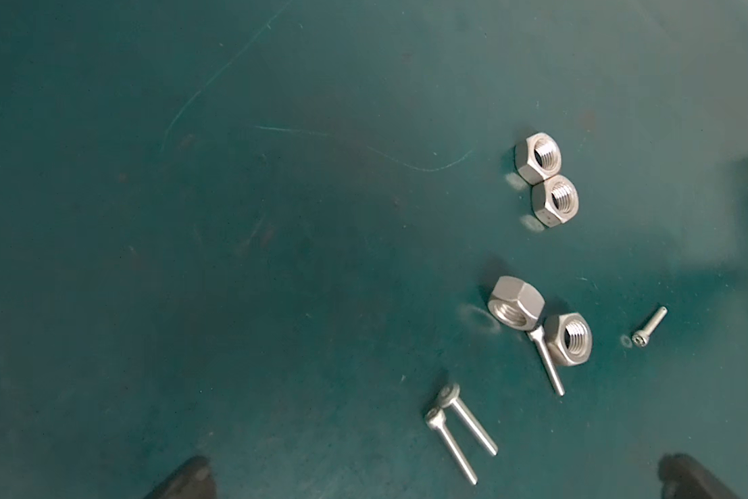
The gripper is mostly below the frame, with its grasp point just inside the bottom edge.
Operator: How far past the fingertips, in the pointing direction, is the silver nut at <554, 196> in centimetres? Roughly is fine.
Robot: Approximately 16 centimetres.
Operator: How much reach is still needed along the approach axis to get level with the bigger nut at <513, 300> in centimetres? Roughly is fine.
Robot: 11 centimetres ahead.
Operator: Estimate the straight-line distance from the gripper tips to the thin silver screw at <649, 328>. Use centimetres. Roughly is fine.
Robot: About 22 centimetres.
Operator: How big is the sideways gap from the hand to the bigger nut at <513, 300>, and which way in centimetres? Roughly is fine.
Robot: 4 centimetres to the right, roughly.
